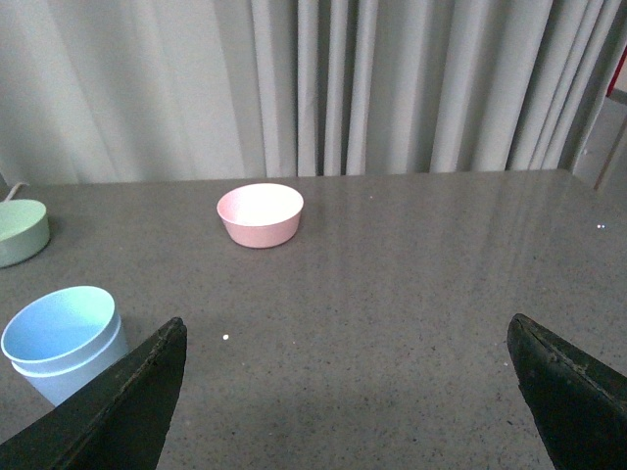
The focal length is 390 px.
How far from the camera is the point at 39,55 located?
0.591 meters

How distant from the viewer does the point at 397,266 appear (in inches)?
19.16

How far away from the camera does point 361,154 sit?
0.689 meters

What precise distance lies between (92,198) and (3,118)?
0.202 m

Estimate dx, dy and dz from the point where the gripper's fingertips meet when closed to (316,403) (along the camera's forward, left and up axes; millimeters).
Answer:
(231, 5, -118)

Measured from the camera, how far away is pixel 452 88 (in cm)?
63.6

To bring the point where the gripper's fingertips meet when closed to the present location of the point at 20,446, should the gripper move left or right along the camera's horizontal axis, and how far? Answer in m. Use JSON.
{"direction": "left", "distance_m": 0.053}

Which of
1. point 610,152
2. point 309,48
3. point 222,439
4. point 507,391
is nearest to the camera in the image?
point 222,439

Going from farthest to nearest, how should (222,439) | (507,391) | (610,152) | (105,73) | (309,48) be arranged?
1. (610,152)
2. (105,73)
3. (309,48)
4. (507,391)
5. (222,439)

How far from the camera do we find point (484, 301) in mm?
435

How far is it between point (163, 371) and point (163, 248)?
1.574ft

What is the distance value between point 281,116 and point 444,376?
0.466m

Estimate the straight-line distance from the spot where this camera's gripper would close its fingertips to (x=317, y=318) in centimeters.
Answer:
32.0

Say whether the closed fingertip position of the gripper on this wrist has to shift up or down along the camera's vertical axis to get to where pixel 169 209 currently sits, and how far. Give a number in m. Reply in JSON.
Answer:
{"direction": "up", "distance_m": 0.071}

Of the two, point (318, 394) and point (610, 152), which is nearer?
point (318, 394)

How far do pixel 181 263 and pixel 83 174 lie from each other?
1.193 feet

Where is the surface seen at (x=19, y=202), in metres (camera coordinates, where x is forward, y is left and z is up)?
(0.567, 0.433, 0.055)

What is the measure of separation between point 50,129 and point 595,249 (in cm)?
86.4

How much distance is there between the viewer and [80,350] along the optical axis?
0.273 metres

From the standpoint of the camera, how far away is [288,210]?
570mm

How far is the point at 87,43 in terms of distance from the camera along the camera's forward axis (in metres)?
0.583

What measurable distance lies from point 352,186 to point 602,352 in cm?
42.3

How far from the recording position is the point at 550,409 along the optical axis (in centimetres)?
8.4

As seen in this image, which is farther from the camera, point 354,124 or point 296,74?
point 354,124

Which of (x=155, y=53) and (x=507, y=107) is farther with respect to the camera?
(x=507, y=107)

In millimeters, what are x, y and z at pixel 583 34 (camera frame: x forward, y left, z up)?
(566, -394, 300)

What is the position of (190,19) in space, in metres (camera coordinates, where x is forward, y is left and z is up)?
(0.563, 0.179, 0.321)
